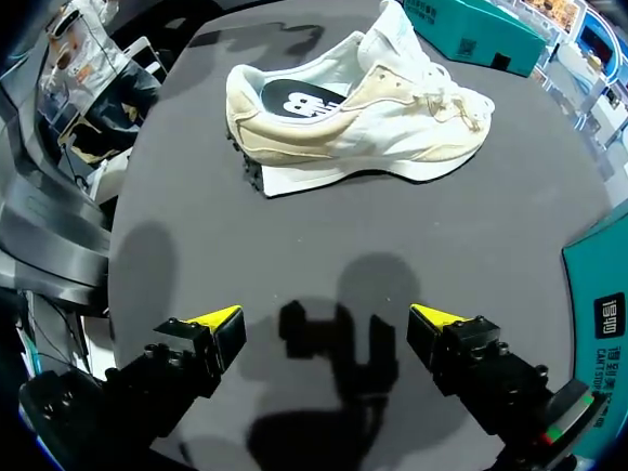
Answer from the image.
Query: Say whether pixel [300, 180] is located less than 40 cm from the camera that shot this.
a. No b. Yes
Result: b
Query: Quick one: depth of the shoe near [354, 101]?
a. 13.8 cm b. 8.4 cm
Result: a
Query: Of pixel [380, 410] and pixel [159, 252], which lies nearer to the camera?
a. pixel [159, 252] b. pixel [380, 410]
Result: b
